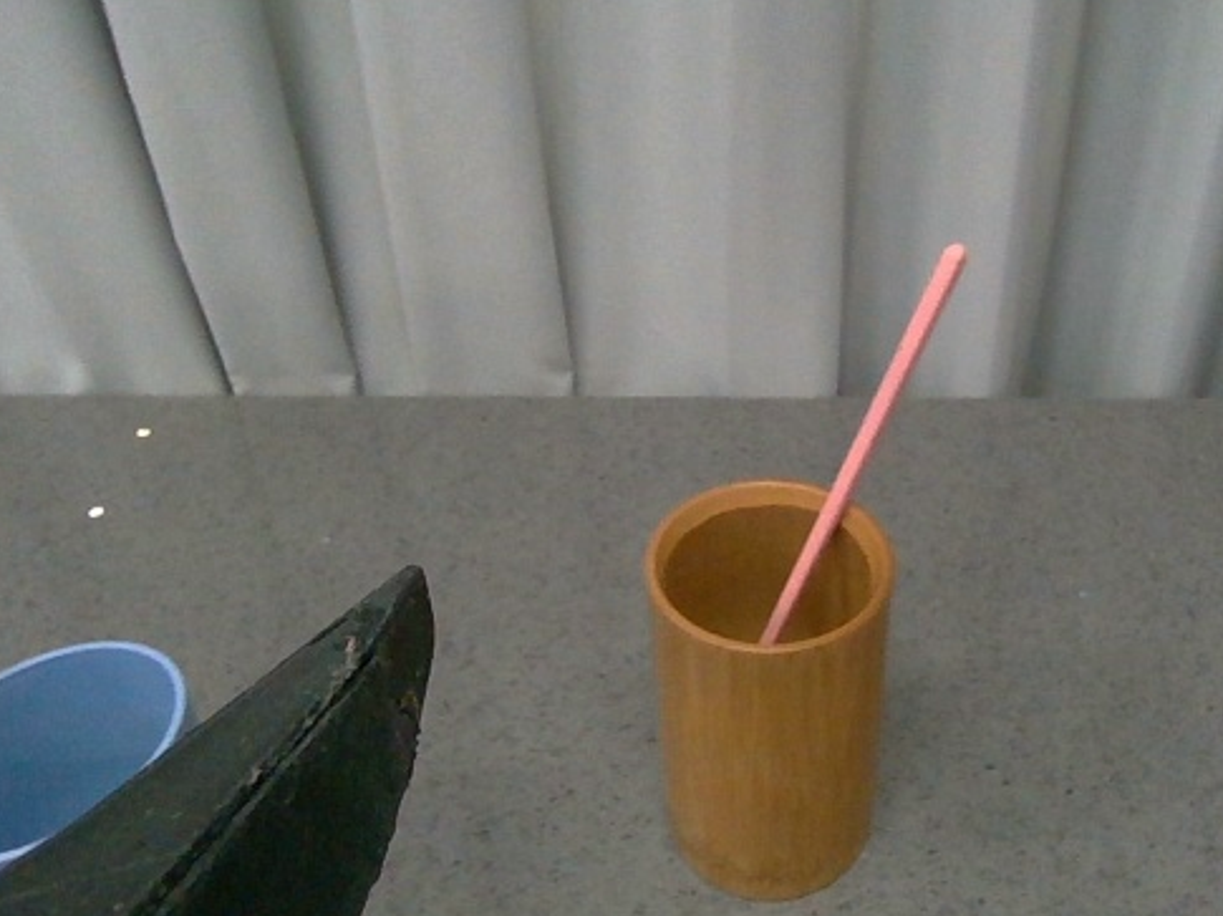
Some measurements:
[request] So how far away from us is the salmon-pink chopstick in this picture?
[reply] About 336 millimetres
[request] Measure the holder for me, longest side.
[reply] About 146 millimetres
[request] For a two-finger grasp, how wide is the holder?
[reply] About 71 millimetres
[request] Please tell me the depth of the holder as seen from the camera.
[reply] About 300 millimetres
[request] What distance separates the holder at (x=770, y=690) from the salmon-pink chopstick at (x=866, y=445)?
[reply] About 86 millimetres
